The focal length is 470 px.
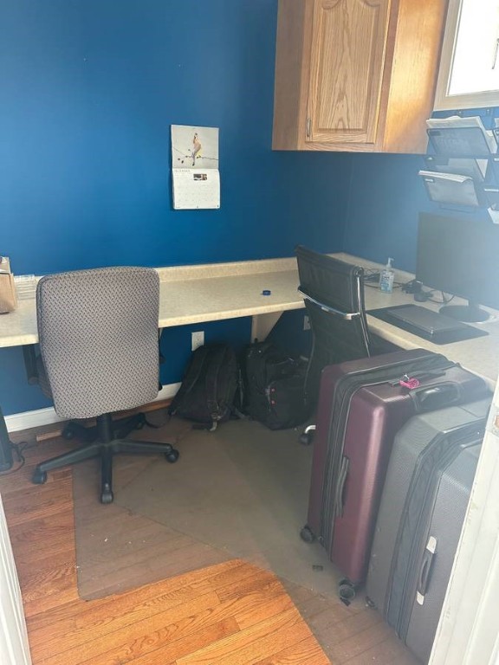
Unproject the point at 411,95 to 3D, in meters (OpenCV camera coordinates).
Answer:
(0.72, -1.04, 2.09)

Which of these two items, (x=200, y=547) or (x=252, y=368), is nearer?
(x=200, y=547)

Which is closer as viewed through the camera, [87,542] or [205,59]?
[87,542]

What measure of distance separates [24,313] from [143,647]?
1.38 m

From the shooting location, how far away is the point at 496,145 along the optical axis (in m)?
1.91

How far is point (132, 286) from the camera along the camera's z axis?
1.79 meters

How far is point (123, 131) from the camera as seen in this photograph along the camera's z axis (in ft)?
7.61

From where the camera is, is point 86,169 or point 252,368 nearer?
point 86,169

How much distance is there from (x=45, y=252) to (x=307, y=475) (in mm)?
1675

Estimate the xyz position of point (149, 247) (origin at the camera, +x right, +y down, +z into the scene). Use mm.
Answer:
(-541, -461, 2562)

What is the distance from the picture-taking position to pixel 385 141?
2074mm

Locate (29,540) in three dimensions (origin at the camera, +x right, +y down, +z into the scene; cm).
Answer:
(-87, 83, 188)

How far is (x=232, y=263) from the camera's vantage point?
2.80 metres

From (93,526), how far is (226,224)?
170 cm

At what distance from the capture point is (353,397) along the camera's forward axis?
1.53 meters

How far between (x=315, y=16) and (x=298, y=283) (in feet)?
4.27

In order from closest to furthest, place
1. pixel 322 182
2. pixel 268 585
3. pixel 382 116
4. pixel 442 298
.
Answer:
pixel 268 585 → pixel 382 116 → pixel 442 298 → pixel 322 182

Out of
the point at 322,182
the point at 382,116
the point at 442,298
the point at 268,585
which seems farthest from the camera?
the point at 322,182

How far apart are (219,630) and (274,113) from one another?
2.47 m

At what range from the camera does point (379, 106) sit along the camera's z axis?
6.74 feet

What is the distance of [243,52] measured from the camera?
2.47 meters

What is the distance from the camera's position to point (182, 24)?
2.29 meters

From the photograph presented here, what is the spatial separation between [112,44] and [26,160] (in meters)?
0.67
